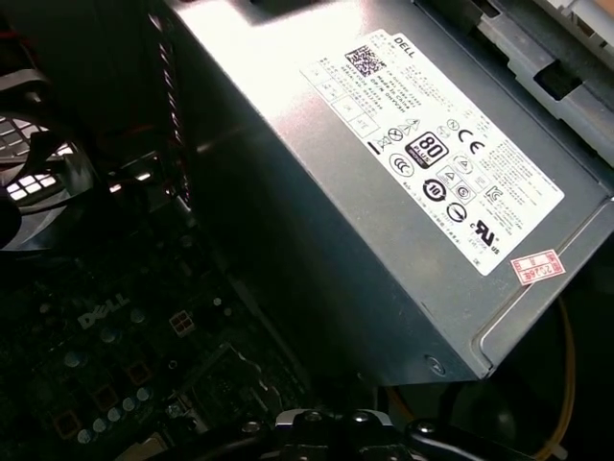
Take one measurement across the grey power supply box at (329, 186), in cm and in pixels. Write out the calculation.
True size ≈ 15.1 cm
Edge pixels: (243, 270), (474, 46)
Size in pixels = sqrt((474 - 243)^2 + (270 - 46)^2) = 322 px
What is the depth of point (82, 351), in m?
0.194
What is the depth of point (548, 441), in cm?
16.2
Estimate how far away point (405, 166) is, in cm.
10.4
